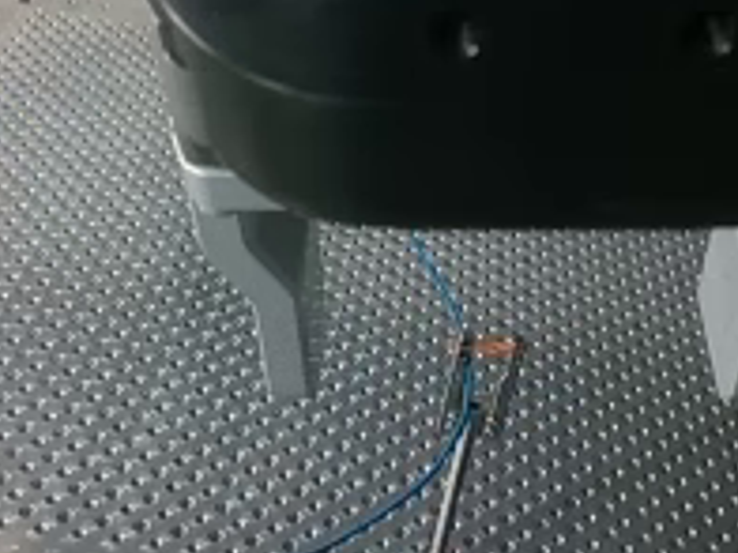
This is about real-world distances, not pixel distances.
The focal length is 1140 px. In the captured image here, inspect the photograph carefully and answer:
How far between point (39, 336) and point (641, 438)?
1.263 feet

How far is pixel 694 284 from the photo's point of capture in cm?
85.7

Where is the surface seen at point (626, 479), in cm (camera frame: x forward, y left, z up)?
(68.5, -15.7, -12.4)

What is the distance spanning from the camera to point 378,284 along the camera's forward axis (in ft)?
2.660

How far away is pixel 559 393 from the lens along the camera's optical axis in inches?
29.17

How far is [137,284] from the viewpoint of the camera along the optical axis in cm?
77.9

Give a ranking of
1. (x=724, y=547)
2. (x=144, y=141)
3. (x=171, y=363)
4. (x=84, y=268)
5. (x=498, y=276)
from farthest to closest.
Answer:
1. (x=144, y=141)
2. (x=498, y=276)
3. (x=84, y=268)
4. (x=171, y=363)
5. (x=724, y=547)

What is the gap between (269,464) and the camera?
66.4cm

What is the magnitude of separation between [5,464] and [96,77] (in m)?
0.446

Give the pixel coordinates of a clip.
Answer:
[483,347]

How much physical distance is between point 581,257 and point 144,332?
0.335 m

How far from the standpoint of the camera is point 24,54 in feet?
3.308

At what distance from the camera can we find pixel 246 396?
70.6 cm

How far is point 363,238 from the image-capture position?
0.852 meters

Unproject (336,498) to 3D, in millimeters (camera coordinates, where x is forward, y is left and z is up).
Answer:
(649, 18, -127)

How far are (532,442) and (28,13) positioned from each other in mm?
647

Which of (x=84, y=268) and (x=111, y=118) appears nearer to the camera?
(x=84, y=268)

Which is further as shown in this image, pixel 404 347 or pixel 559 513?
pixel 404 347
